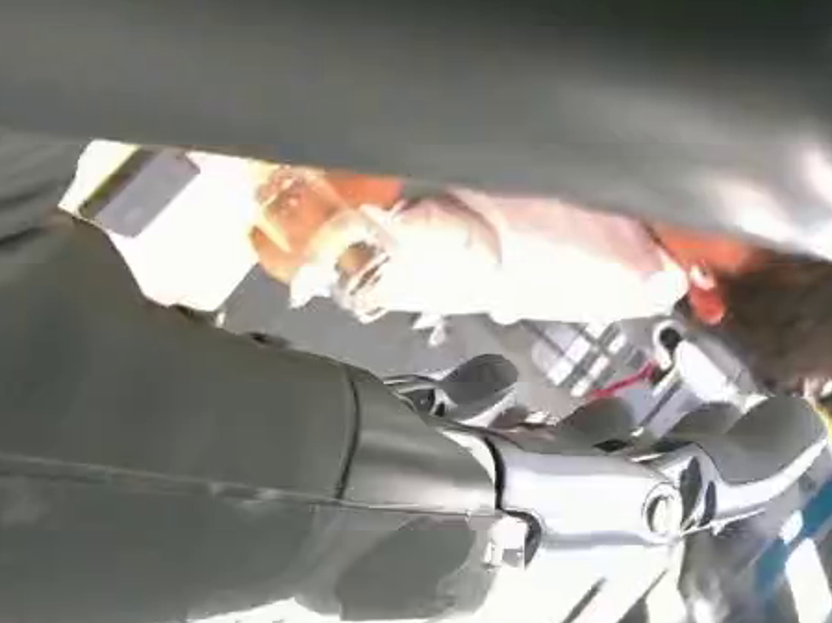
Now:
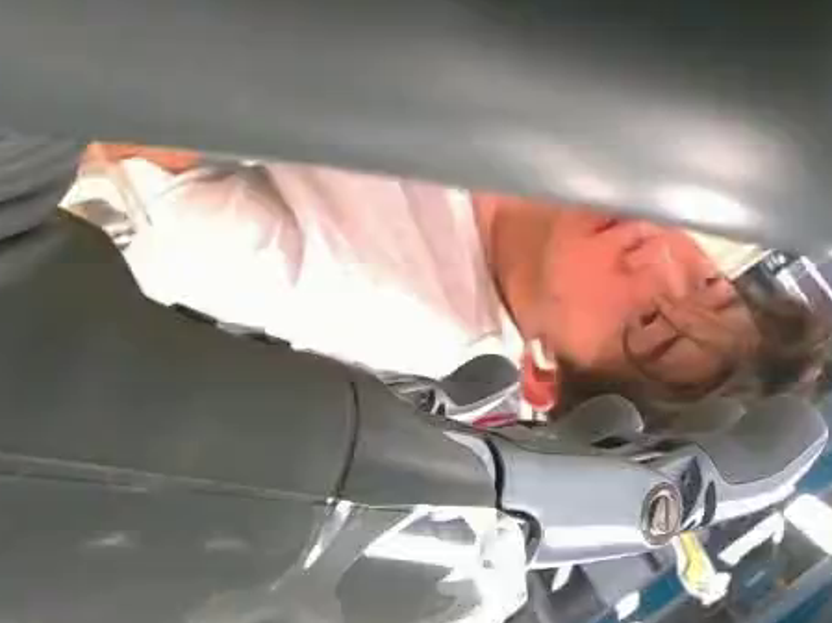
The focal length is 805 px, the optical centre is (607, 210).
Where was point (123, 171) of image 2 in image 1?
[363, 216]
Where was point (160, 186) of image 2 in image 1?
[385, 222]
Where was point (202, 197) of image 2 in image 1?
[417, 222]
